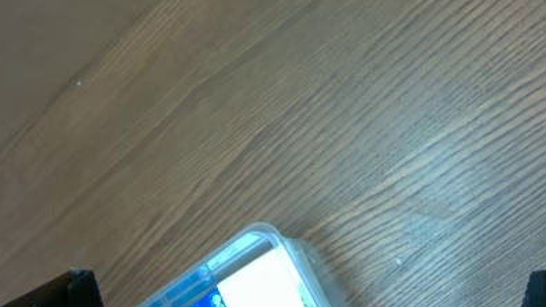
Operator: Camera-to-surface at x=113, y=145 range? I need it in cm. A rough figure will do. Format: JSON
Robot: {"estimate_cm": 59}
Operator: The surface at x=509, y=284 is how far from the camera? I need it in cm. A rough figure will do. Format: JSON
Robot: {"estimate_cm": 36}
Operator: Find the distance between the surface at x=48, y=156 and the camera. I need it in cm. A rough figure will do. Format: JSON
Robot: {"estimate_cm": 64}
